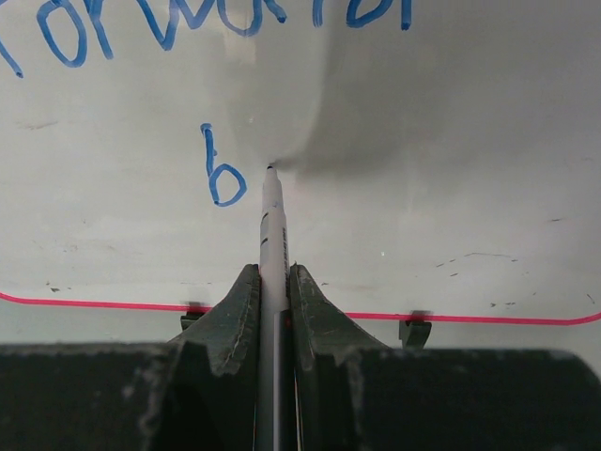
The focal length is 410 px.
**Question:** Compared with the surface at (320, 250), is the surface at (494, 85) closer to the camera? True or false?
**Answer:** true

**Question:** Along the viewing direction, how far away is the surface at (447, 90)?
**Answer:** about 15.7 cm

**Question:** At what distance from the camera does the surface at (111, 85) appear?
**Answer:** about 15.6 cm

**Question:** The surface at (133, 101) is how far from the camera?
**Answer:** about 16.1 cm

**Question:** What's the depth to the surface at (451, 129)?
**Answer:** about 17.0 cm

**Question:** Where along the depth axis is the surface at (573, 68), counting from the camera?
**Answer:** about 14.9 cm

